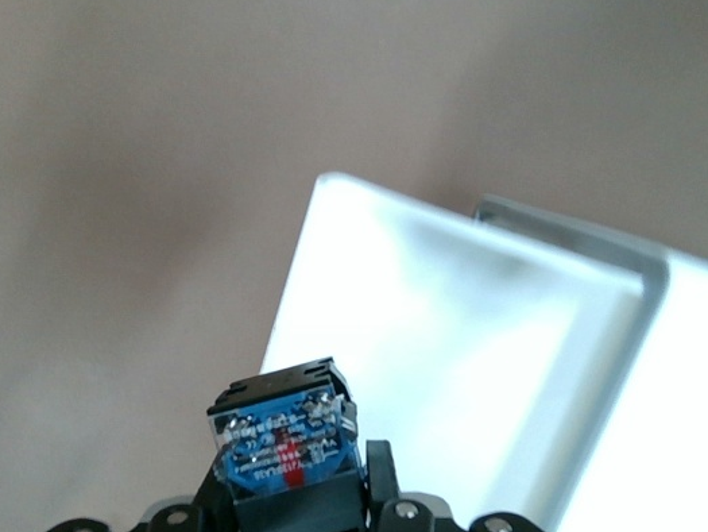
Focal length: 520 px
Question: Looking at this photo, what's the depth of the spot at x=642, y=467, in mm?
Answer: 226 millimetres

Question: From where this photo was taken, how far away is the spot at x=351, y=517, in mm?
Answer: 130 millimetres

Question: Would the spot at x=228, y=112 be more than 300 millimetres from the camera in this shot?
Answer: yep

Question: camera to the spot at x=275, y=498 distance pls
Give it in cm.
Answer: 13.0 centimetres

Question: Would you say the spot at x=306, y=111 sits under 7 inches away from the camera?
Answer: nope

